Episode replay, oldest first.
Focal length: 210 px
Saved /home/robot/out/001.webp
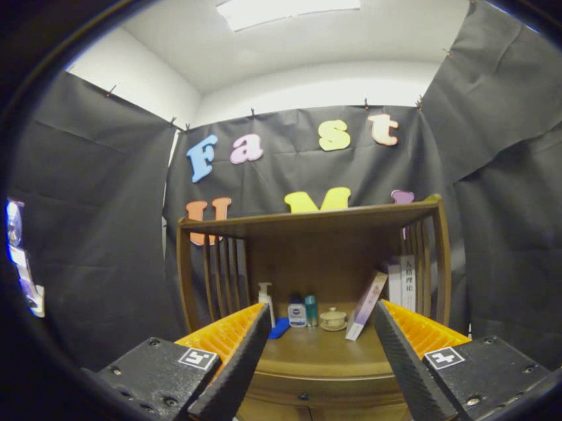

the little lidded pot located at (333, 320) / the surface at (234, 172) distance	1.078 m
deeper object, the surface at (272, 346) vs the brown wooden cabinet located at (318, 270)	the brown wooden cabinet located at (318, 270)
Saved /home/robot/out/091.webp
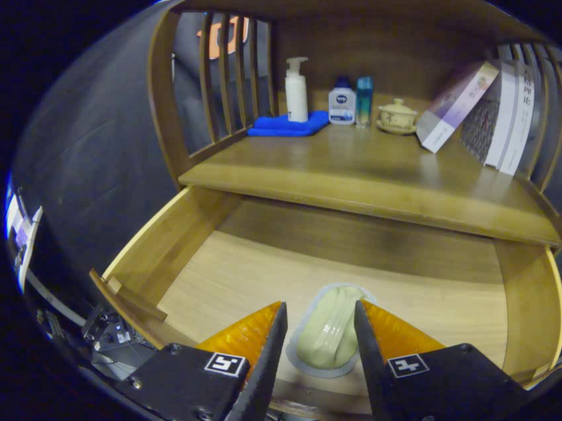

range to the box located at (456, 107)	0.204 m
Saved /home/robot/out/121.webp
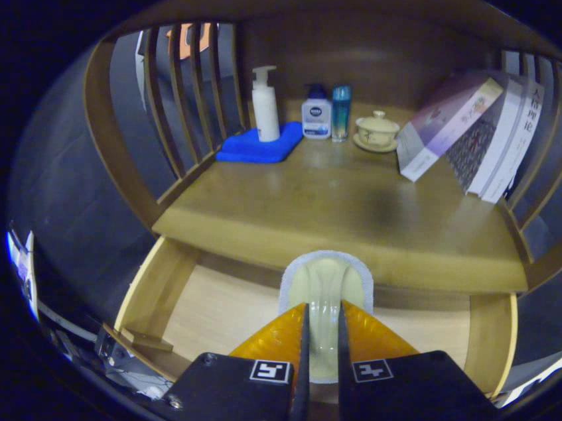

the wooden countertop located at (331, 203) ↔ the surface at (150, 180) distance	1.020 m
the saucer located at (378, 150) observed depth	0.344 m
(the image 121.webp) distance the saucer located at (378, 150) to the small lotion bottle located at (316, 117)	0.143 m
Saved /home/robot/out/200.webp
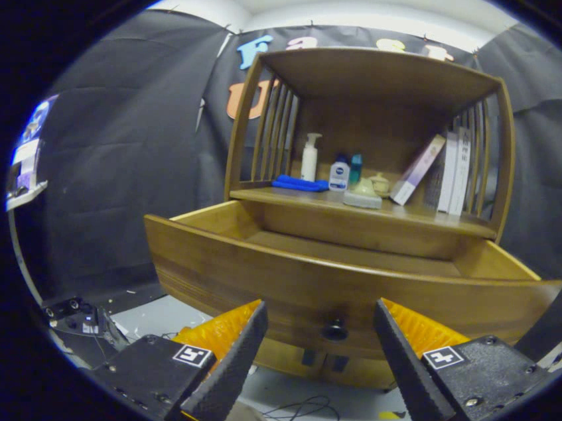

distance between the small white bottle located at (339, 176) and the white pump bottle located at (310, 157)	0.114 m
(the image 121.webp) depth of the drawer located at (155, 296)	0.260 m
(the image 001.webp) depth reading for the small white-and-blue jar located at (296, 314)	0.627 m
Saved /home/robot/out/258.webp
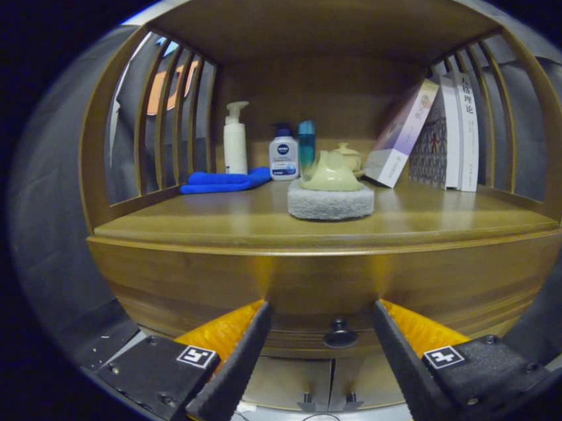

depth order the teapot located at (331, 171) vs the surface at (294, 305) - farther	the teapot located at (331, 171)
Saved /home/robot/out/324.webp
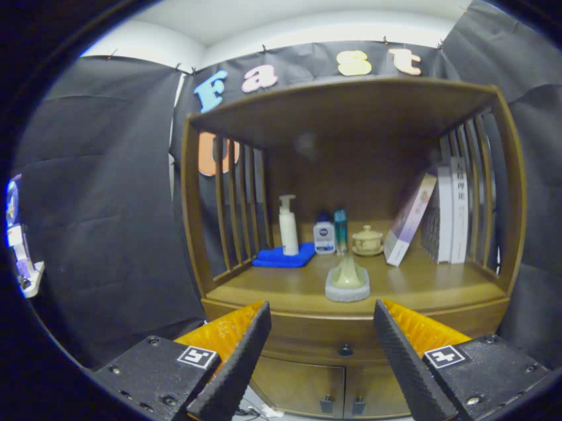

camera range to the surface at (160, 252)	1.028 m
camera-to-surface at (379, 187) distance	0.551 m
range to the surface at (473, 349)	0.039 m
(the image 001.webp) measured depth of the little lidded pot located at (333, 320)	0.547 m
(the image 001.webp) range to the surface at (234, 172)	1.287 m
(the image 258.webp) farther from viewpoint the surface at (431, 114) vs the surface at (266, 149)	the surface at (266, 149)
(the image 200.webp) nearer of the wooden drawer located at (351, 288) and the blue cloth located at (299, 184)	the wooden drawer
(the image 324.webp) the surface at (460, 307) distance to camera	0.195 m
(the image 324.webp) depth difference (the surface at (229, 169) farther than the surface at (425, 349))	0.444 m
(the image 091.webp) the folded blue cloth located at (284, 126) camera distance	0.379 m
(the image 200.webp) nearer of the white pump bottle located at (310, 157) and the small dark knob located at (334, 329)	the small dark knob
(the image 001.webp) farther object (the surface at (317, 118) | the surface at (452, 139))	the surface at (317, 118)
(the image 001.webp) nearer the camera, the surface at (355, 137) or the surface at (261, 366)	the surface at (261, 366)
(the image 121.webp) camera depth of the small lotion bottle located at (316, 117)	0.379 m
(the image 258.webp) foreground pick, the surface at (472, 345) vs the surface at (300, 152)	the surface at (472, 345)
